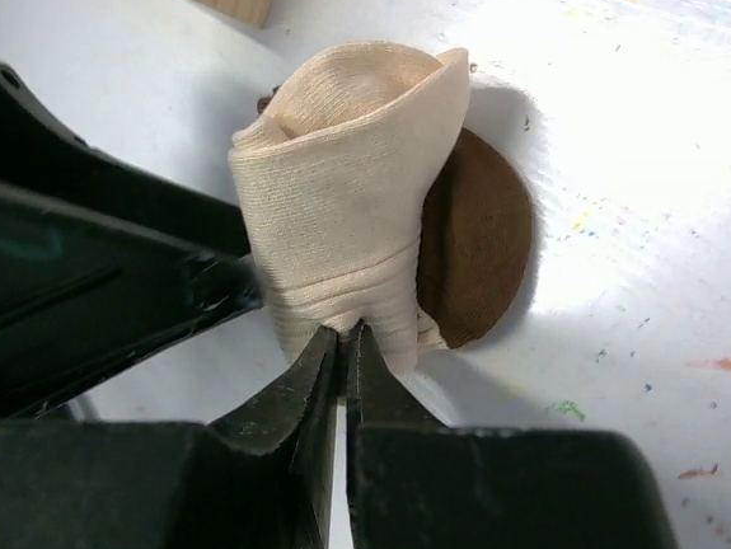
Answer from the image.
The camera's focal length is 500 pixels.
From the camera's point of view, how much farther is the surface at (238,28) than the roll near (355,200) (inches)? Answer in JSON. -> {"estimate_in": 3.7}
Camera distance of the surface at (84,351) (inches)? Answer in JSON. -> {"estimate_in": 4.9}
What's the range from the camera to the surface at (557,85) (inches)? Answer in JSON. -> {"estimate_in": 5.3}
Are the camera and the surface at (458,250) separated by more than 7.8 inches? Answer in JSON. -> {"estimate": false}
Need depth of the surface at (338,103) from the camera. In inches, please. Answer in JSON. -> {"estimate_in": 4.8}
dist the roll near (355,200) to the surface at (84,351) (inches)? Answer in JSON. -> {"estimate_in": 3.1}
